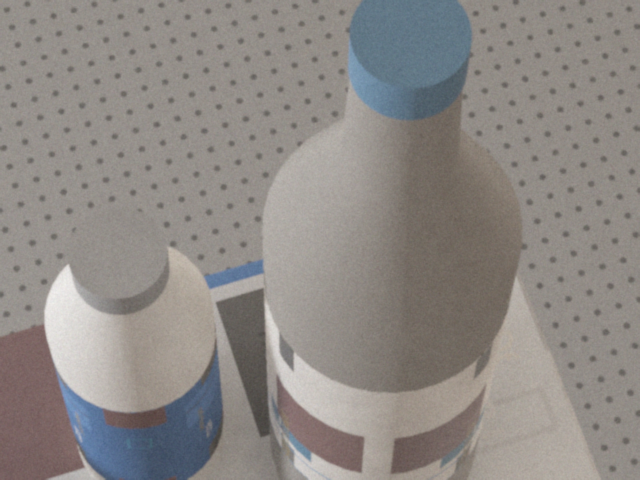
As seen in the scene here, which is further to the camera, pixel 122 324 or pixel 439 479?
pixel 439 479

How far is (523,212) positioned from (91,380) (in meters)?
1.202

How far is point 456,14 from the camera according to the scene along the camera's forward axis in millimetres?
545

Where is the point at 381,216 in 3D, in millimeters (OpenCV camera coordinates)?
(17, -6, 598)

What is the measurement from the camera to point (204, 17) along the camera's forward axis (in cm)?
194.9

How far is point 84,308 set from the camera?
0.682 m

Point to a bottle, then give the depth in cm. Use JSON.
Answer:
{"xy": [388, 264], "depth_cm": 61.0}

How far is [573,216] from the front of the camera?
6.149 feet

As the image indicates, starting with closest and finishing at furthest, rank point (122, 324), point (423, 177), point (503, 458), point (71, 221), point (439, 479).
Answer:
1. point (423, 177)
2. point (122, 324)
3. point (439, 479)
4. point (503, 458)
5. point (71, 221)

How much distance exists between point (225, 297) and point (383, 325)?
220 millimetres

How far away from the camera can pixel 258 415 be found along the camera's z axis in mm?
820

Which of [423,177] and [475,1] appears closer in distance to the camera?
[423,177]

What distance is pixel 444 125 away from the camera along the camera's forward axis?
0.563m

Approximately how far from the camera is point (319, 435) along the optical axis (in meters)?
0.719

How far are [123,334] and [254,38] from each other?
4.183 ft

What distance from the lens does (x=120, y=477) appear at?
783mm

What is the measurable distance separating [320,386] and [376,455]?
0.170 ft

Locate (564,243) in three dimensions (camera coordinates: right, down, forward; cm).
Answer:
(20.5, 0.3, 186.4)
